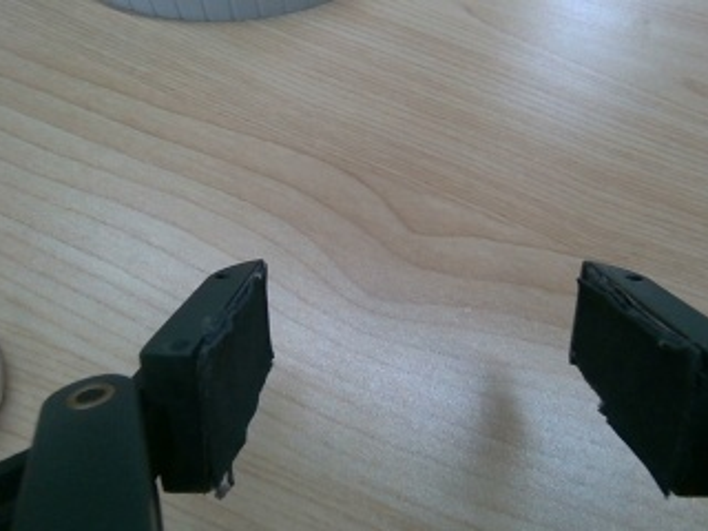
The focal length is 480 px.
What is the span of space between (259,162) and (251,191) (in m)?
0.011

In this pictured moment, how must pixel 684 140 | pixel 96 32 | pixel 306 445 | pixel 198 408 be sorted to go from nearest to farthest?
pixel 198 408 < pixel 306 445 < pixel 684 140 < pixel 96 32

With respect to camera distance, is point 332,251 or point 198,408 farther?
point 332,251

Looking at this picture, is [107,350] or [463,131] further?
[463,131]

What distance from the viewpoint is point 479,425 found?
12.1 cm

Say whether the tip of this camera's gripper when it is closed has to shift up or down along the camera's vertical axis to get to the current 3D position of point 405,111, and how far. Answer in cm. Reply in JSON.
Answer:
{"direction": "up", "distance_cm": 6.1}

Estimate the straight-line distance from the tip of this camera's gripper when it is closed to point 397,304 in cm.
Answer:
2.4

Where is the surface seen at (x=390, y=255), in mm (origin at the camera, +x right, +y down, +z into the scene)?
(11, -3, 143)

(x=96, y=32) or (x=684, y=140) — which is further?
(x=96, y=32)

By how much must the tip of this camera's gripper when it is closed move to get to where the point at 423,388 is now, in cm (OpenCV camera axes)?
(0.3, 2.6, 1.3)

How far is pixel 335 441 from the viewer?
0.119m

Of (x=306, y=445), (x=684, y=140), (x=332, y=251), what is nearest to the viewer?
(x=306, y=445)

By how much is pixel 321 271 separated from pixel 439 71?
0.303 feet

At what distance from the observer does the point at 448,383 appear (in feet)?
0.412

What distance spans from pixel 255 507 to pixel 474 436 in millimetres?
55

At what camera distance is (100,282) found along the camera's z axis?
0.139 m

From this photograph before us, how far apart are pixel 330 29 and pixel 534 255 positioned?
0.389 feet

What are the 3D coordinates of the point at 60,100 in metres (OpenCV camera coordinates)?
(-0.101, -0.057, 0.170)

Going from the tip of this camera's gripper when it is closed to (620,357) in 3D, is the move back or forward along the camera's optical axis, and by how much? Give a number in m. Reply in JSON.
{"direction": "back", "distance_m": 0.032}

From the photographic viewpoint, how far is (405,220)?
14.8cm

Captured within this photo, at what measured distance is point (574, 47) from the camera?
0.607 feet

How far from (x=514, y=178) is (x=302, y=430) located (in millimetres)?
102

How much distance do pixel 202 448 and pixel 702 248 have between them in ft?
0.505

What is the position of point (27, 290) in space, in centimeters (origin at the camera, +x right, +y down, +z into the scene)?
(-9.0, 0.7, 13.8)

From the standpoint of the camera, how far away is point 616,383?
3.18 inches

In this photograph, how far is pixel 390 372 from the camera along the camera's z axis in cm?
12.7

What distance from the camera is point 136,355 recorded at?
5.09 inches
